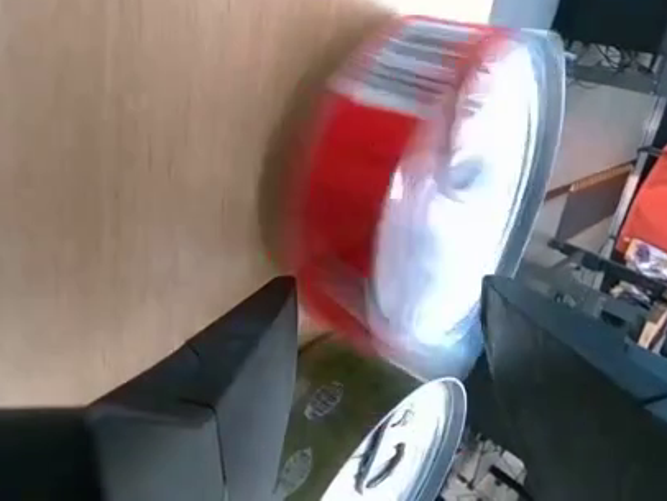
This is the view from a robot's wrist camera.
nearest fingertip candidate the shelf board at (x=58, y=105) vs the red-sided tin at (x=370, y=191) ... the red-sided tin
